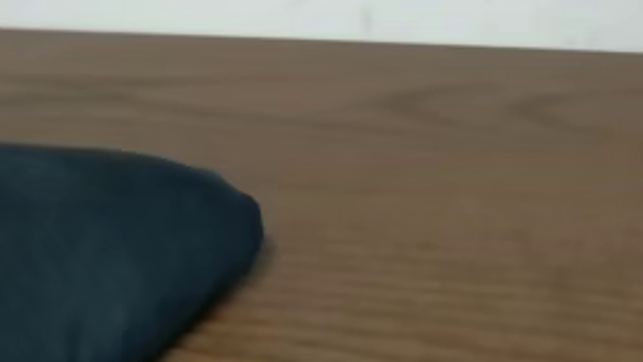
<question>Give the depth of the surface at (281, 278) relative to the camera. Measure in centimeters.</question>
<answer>38.3 cm</answer>
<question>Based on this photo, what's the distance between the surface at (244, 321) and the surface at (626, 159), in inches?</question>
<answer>9.7 in</answer>
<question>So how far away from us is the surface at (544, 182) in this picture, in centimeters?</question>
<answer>44.3 cm</answer>
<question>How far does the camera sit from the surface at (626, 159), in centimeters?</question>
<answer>45.9 cm</answer>
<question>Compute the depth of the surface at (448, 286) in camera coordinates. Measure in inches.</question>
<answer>14.6 in</answer>
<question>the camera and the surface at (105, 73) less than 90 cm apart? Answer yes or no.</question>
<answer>yes</answer>
